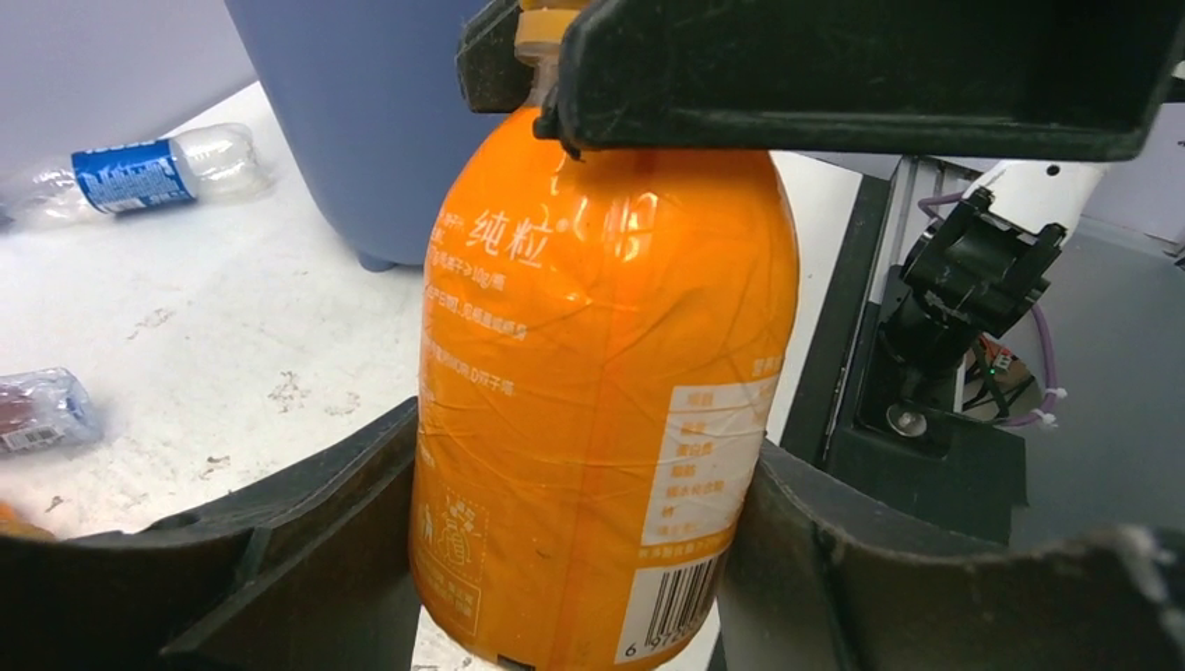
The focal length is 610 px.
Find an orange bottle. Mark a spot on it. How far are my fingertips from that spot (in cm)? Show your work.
Where the fingertips would meet: pixel (568, 411), depth ≈ 14.9 cm
Orange bottle: pixel (611, 266), depth ≈ 7.6 cm
Ahead = object depth − fingertip depth = 7.6 − 14.9 = -7.3 cm
Right of the fingertips ≈ 0.8 cm
Down from the fingertips ≈ -2.6 cm
Distance = √(ahead² + right² + down²) = √((-7.3)² + 0.8² + (-2.6)²) = 7.8 cm
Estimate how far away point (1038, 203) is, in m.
0.376
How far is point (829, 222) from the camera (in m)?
0.619
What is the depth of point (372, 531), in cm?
10.1
